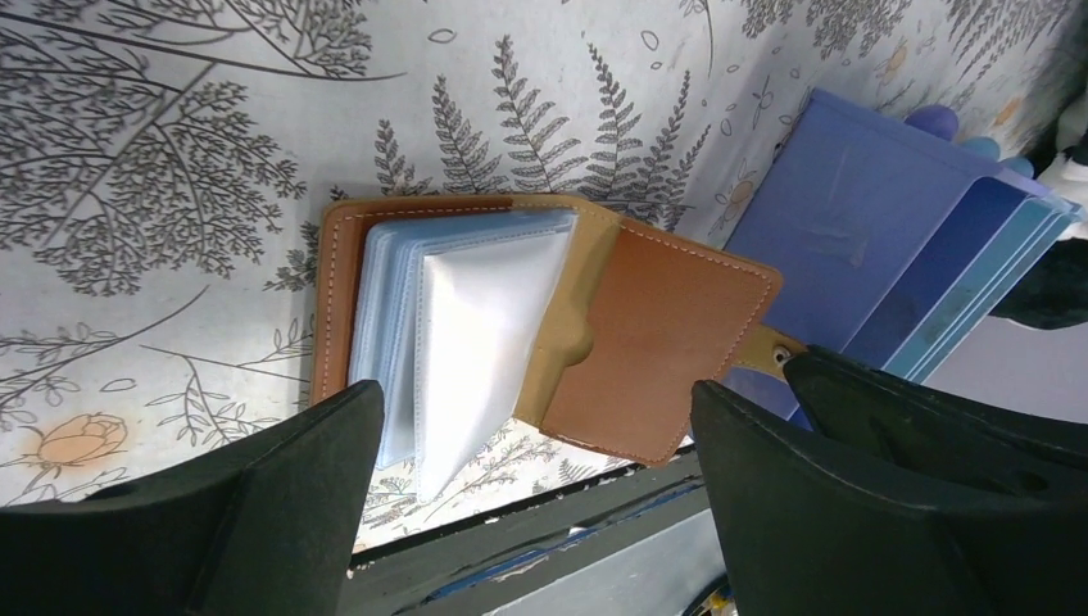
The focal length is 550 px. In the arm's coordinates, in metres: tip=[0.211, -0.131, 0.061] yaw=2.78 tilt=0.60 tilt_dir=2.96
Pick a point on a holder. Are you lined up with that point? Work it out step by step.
Holder: at (669, 334)
Going straight down, the gripper lands at: (478, 310)
Gap right in the image ≈ 0.064 m
Gap up in the image ≈ -0.028 m
Image right, in the arm's axes = (cos(yaw), sin(yaw)) = (cos(2.78), sin(2.78)) = (-0.935, 0.354)
Image up, in the arm's axes = (-sin(yaw), cos(yaw)) = (-0.354, -0.935)
Move = gap right · image right + gap up · image up = 0.064 · (-0.935, 0.354) + (-0.028) · (-0.354, -0.935) = (-0.050, 0.049) m
Target = tip + move = (0.211, -0.131) + (-0.050, 0.049) = (0.161, -0.082) m
Length of the move = √((-0.050)² + 0.049²) = 0.070 m
Lined up (within 0.02 m)? 0.070 ≥ 0.02, so no
